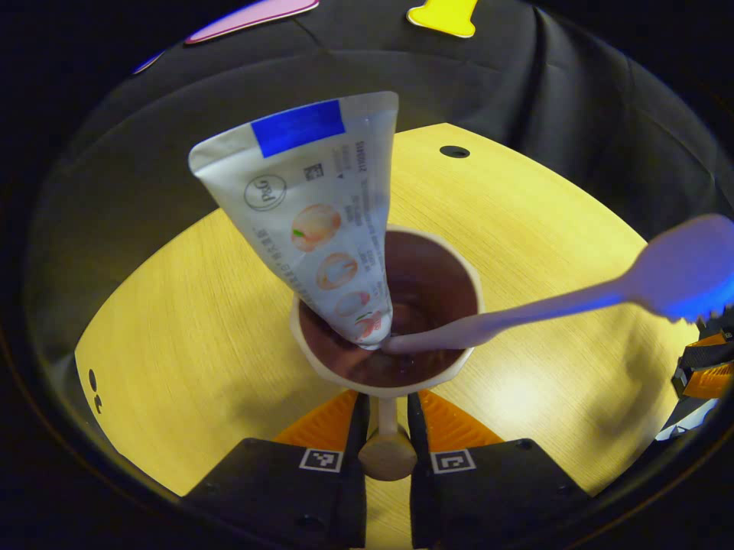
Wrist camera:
Query: Along the viewing direction, how far away is the point at (425, 412)? (Unit: cm) Answer in a sentence.
Result: The distance between the lens and the point at (425, 412) is 10 cm.
Query: Quick one: how much further out is the point at (550, 335) than the point at (489, 325)? (Unit: cm) Answer in a sentence.
Result: The point at (550, 335) is more remote from the camera than the point at (489, 325) by 11 cm.
Query: Give me the depth of the point at (486, 393). (Unit: cm) Answer in a sentence.
Result: From the lens, the point at (486, 393) is about 16 cm away.
Query: How much farther into the scene does the point at (510, 289) lie than the point at (530, 425)? (Unit: cm) Answer in a sentence.
Result: The difference in camera distance, the point at (510, 289) minus the point at (530, 425), is 7 cm.
Query: What's the distance to the point at (556, 348) from the camera position? (Unit: cm) Answer in a sentence.
Result: Along the camera's viewing axis, the point at (556, 348) is 17 cm out.
